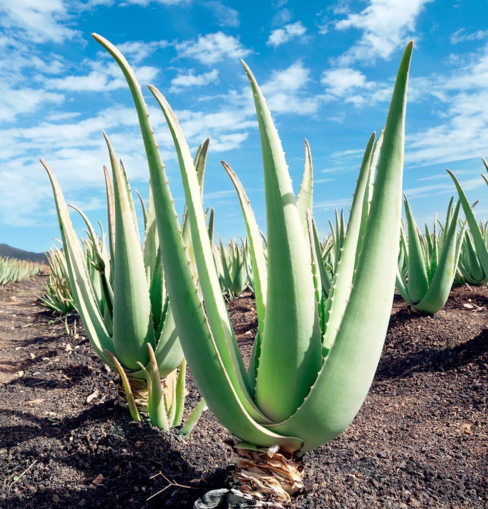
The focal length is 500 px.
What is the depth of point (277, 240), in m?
0.668
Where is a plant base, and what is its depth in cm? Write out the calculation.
Position in the image: (266, 472)
Opposite edges: (226, 441), (303, 490)
Apparent size = sqrt((303 - 226)**2 + (490 - 441)**2) = 91 px
True size ~ 13.5 cm
Distance from the camera = focal length * true size / apparent size = 500 * 13.5 / 91 = 74.2 cm
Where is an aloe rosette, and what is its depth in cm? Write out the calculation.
Position in the image: (288, 290)
Opposite edges: (245, 64), (297, 483)
Apparent size = sqrt((297 - 245)**2 + (483 - 64)**2) = 422 px
True size ~ 58.0 cm
Distance from the camera = focal length * true size / apparent size = 500 * 58.0 / 422 = 68.7 cm
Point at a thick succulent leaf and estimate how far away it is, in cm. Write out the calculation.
Position in the image: (191, 300)
Opposite edges: (99, 37), (248, 440)
Apparent size = sqrt((248 - 99)**2 + (440 - 37)**2) = 430 px
True size ~ 59.5 cm
Distance from the camera = focal length * true size / apparent size = 500 * 59.5 / 430 = 69.2 cm
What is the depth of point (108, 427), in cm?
113.5
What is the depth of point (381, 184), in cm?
67.1
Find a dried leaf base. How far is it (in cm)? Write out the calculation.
Position in the image: (143, 392)
Opposite edges: (118, 399), (175, 383)
Apparent size = sqrt((175 - 118)**2 + (399 - 383)**2) = 59 px
True size ~ 13.6 cm
Distance from the camera = focal length * true size / apparent size = 500 * 13.6 / 59 = 115.3 cm
